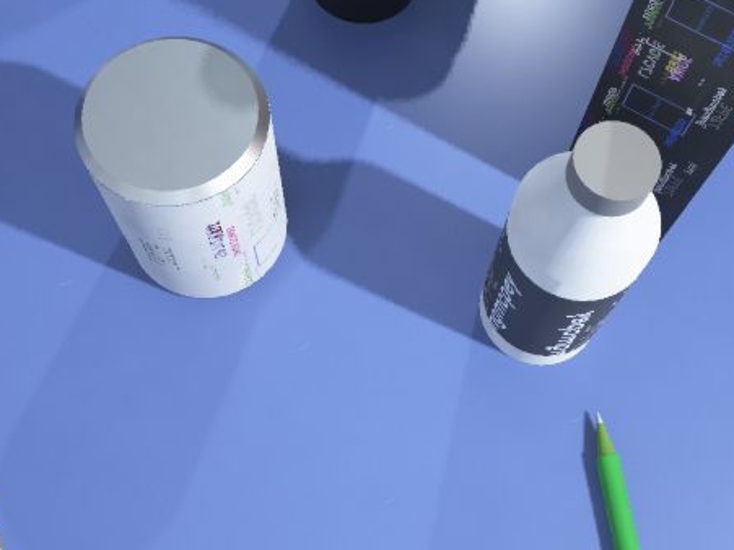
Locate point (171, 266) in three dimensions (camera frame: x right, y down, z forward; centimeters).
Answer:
(-8.4, -0.4, 42.6)

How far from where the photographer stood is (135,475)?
0.44 metres

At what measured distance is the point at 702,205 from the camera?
487 millimetres

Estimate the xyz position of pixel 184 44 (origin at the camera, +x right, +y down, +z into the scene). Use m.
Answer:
(-0.071, -0.090, 0.387)

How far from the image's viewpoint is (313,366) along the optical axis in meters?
0.46

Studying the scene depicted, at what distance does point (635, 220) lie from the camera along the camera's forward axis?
0.34 meters

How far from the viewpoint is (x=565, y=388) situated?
0.45 meters

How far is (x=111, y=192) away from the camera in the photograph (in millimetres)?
371

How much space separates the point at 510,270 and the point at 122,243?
195 mm

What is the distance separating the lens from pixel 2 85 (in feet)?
1.66

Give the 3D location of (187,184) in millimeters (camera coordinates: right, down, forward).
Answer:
(-66, -33, 366)

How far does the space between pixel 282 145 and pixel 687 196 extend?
0.654 feet

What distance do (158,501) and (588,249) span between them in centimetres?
21.9

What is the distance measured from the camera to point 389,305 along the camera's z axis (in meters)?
0.47

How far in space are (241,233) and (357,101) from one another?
128 mm

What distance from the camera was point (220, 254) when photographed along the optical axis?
16.45 inches
